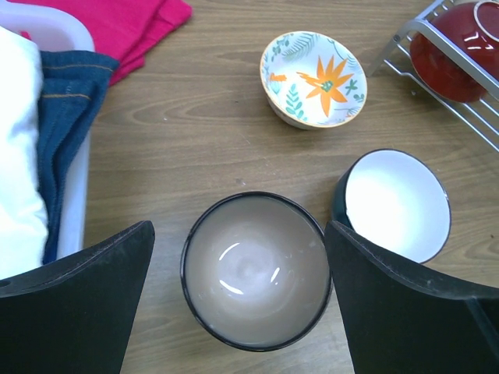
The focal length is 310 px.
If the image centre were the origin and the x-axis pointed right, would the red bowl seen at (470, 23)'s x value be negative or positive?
positive

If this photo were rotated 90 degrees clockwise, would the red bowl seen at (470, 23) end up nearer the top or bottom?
bottom

